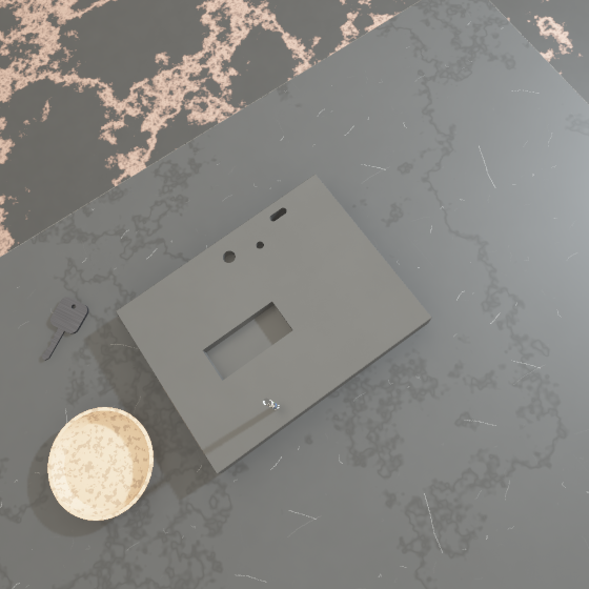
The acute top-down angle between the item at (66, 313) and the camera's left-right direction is 64°.
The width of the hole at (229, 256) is 1cm.
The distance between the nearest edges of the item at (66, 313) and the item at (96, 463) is 6cm.
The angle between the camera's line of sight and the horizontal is 74°.
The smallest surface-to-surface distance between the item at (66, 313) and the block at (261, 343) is 3cm.
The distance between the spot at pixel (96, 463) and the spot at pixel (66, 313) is 13cm.
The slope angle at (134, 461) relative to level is 0°.
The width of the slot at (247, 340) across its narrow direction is 3cm.
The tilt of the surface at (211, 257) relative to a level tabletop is 0°.
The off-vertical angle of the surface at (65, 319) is 90°.
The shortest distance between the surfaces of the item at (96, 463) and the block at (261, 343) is 3cm.
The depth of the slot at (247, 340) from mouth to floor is 1cm.
